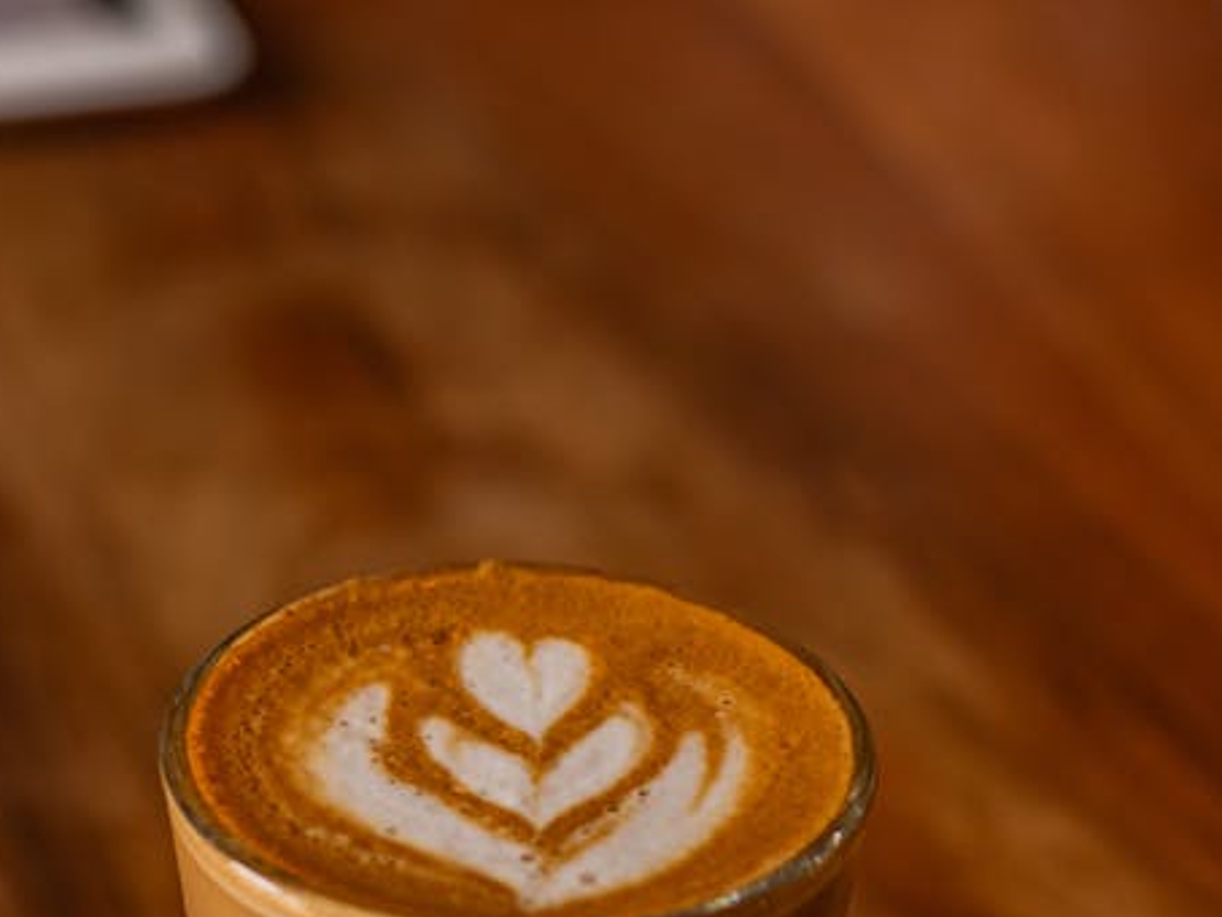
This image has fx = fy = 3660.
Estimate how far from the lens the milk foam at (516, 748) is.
42.0 cm or so.
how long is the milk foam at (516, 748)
7.6 cm.
